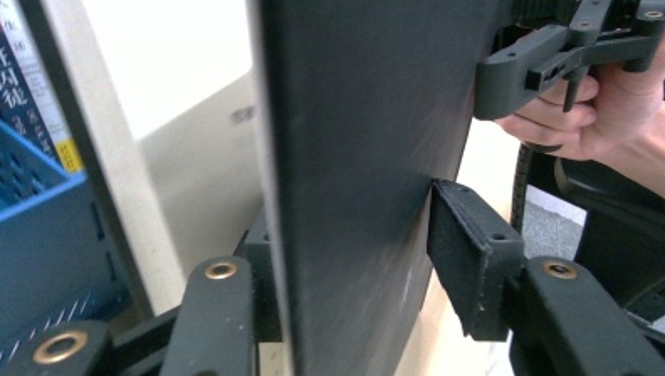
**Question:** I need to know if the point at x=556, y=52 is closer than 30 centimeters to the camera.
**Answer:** yep

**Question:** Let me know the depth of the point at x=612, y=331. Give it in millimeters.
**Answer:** about 52 millimeters

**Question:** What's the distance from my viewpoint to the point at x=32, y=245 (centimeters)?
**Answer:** about 14.3 centimeters

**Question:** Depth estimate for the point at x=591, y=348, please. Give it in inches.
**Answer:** about 2.0 inches

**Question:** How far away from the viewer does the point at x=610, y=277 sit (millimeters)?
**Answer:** about 390 millimeters

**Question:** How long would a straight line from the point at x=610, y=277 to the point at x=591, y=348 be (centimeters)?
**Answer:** about 43.7 centimeters

